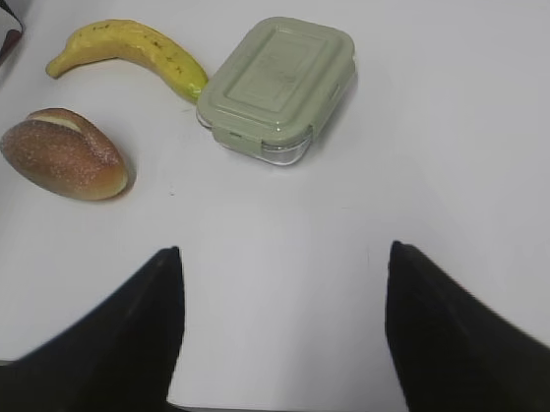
Input: Suppose the bread near (55, 147) gets flicked horizontally so it crosses the whole picture before leaving. Does it go right or left?
Output: right
Input: Treating the picture as a map oriented with south at the top, which is further south: the bread near (55, 147) or the banana near (132, 40)?
Output: the banana
